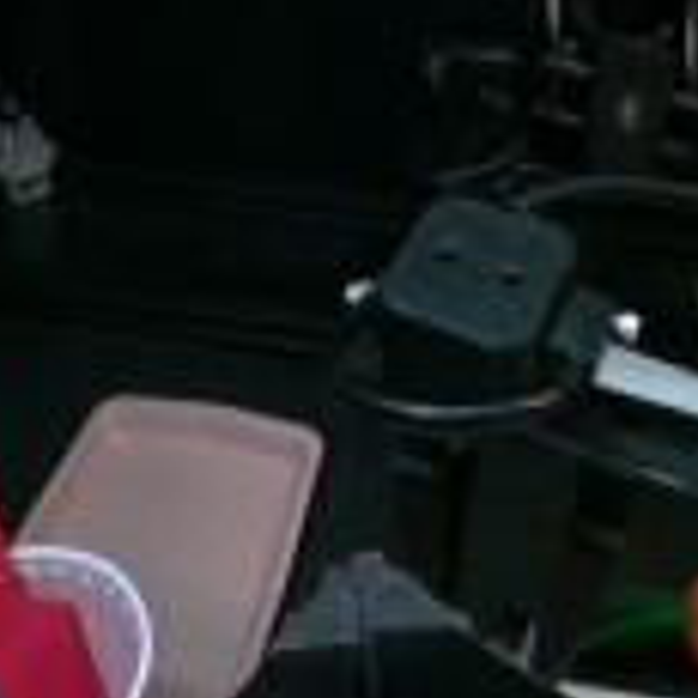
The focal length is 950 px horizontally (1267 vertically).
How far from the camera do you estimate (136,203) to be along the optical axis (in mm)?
873

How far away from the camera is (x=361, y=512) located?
0.558m

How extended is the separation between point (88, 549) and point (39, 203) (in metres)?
0.409

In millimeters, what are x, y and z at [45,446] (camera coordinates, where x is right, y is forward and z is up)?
(-194, 602, -47)

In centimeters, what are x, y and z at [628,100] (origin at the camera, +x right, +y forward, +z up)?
(9.9, 34.3, 6.5)

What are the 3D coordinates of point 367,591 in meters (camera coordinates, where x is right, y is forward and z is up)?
(0.002, 0.126, -0.025)

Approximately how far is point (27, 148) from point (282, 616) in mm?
535

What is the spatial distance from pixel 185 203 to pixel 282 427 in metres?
0.324

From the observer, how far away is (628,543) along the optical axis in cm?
54.0

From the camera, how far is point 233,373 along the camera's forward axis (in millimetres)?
667

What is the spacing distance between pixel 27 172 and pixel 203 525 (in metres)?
0.447

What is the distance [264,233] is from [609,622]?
1.499 ft

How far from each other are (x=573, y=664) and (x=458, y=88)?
0.297m

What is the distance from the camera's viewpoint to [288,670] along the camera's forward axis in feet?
0.346

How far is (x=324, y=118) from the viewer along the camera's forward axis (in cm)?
85.2

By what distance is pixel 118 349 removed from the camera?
0.687 m

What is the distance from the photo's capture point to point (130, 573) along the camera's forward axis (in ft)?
1.692

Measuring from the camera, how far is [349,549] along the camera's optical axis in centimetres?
53.4
